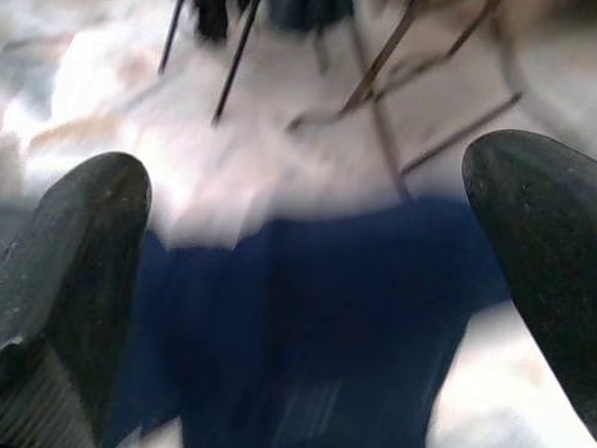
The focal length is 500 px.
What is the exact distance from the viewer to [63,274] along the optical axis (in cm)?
6.1

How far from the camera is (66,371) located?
6.5 cm

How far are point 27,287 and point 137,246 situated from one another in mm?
31

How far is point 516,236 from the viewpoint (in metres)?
0.088

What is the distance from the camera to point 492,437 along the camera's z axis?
81.9 centimetres

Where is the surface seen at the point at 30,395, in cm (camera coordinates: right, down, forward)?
(-3.3, 2.1, 6.0)

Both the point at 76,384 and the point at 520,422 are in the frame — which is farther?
the point at 520,422

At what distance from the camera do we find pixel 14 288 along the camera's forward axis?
6.0 cm

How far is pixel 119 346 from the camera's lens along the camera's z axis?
0.253 ft

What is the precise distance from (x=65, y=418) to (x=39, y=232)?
1.01 inches

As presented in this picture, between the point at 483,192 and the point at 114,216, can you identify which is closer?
the point at 114,216

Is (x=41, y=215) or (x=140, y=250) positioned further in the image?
(x=140, y=250)

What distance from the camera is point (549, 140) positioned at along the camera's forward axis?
90mm

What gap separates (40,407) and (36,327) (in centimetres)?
1.2

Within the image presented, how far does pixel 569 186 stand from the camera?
0.076 m

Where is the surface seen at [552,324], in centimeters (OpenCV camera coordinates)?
(3.9, 1.5, 8.0)

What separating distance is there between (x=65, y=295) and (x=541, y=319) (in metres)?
0.072

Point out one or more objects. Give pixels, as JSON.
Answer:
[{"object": "navy cloth", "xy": [299, 320]}]
